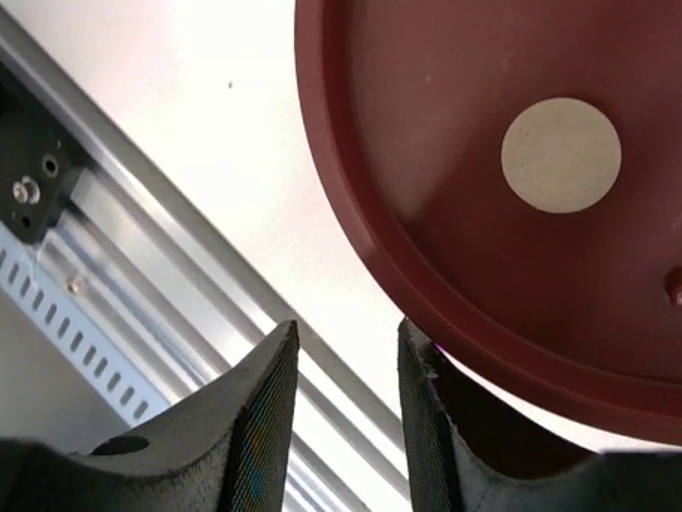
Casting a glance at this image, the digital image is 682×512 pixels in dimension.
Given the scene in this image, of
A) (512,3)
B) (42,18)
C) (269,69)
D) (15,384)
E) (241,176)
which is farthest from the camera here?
(15,384)

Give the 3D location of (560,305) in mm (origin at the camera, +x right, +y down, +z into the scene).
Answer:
(48, 11, 125)

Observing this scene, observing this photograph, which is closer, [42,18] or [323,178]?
[323,178]

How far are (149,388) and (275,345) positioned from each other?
221 mm

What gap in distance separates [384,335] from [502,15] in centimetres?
15.9

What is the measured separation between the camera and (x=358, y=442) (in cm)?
27.2

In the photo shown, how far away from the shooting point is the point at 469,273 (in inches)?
5.14

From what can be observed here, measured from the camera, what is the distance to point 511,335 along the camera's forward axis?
0.417 feet

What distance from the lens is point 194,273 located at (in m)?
0.282

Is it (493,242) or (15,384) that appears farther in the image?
(15,384)

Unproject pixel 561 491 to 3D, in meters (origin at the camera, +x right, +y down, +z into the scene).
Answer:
(0.016, 0.017, 0.042)

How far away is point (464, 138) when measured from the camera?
0.122 meters

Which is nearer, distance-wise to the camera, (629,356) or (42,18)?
(629,356)

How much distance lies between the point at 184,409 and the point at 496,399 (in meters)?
0.051

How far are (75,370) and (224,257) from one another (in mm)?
143

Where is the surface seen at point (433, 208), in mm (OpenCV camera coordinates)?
(21, -11, 129)

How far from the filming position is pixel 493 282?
0.129 m

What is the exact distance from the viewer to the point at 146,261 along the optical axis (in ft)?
0.965

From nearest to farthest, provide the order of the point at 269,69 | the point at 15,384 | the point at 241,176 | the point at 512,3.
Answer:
the point at 512,3 < the point at 269,69 < the point at 241,176 < the point at 15,384

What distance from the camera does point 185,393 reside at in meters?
0.311

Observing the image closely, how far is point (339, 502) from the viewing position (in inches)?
11.36

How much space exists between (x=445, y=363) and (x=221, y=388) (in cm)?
4.5

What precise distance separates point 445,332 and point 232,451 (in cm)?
6.1
